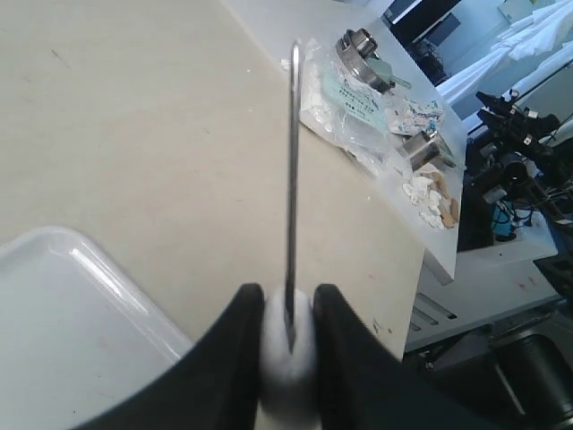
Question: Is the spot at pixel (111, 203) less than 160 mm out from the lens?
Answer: No.

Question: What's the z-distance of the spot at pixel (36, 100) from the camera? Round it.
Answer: About 40 cm.

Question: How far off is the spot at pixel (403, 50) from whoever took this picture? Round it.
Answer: About 208 cm.

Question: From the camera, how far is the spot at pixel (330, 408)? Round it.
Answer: About 9 cm.

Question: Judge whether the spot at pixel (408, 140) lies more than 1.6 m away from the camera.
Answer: No.

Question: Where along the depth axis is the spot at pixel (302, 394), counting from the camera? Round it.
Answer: About 10 cm.

